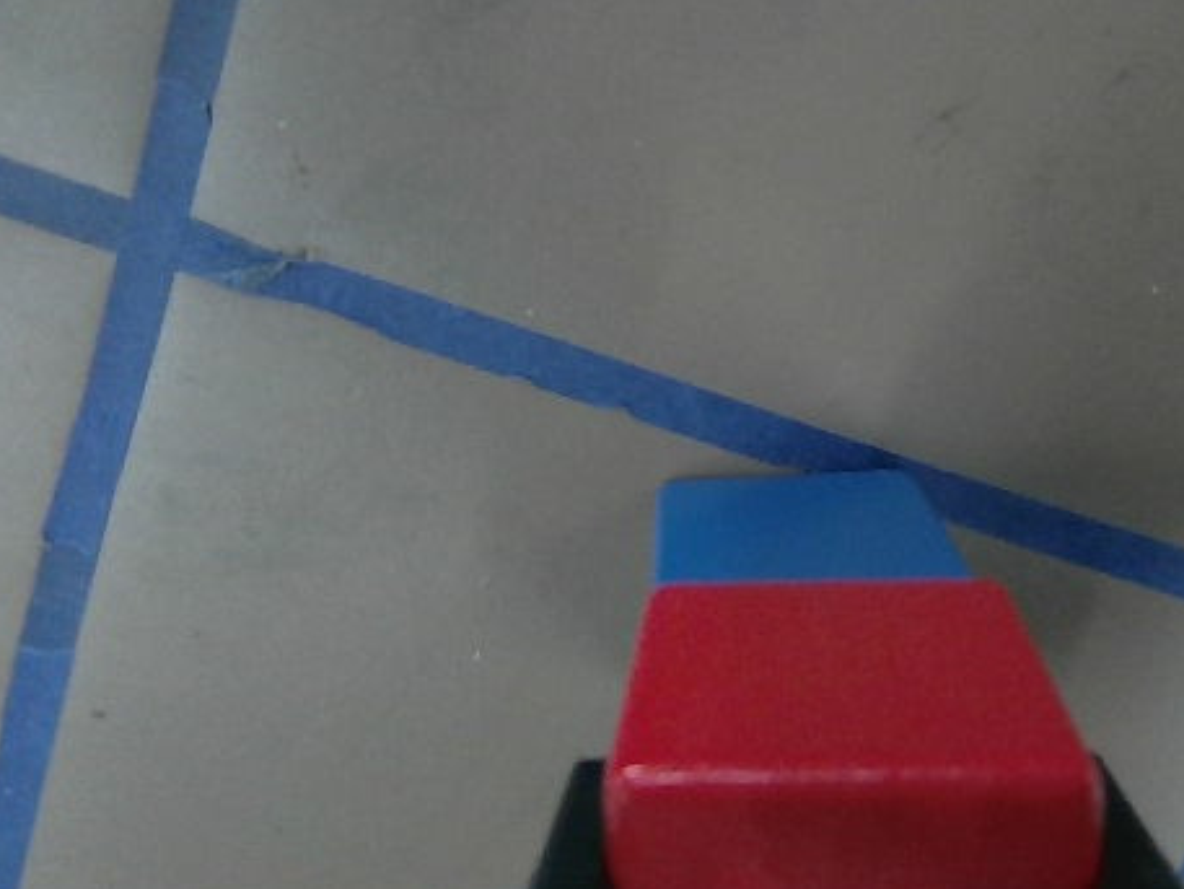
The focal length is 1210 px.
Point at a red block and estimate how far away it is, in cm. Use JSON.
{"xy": [856, 786], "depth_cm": 12.0}
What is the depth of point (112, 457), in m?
0.220
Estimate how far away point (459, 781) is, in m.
0.242
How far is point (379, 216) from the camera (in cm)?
21.1
